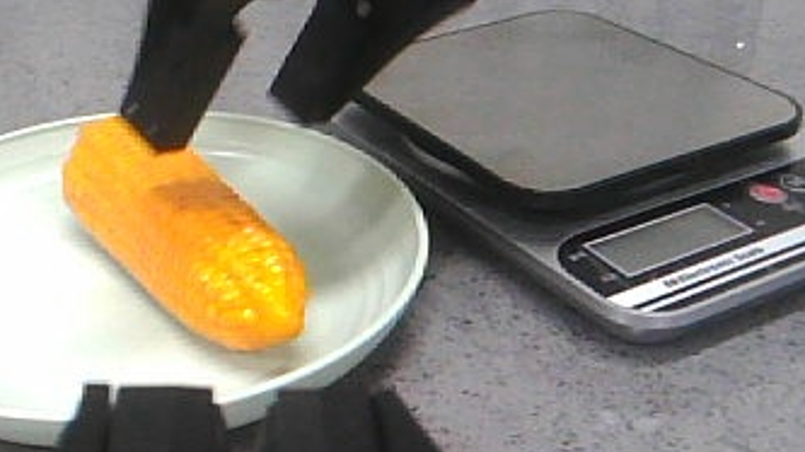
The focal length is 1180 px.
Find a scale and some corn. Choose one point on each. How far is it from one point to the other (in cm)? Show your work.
Scale: pixel (651, 184), depth ≈ 41.1 cm
Corn: pixel (194, 245), depth ≈ 36.5 cm
Gap in the image plane ≈ 15.7 cm
Depth gap = 41.1 - 36.5 = 4.6 cm
Straight-line distance = √(gap in the image plane² + depth gap²) = √(15.7² + 4.6²) = 16.4 cm
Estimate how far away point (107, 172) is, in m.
0.405
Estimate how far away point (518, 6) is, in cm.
66.2
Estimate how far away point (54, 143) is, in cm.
47.5
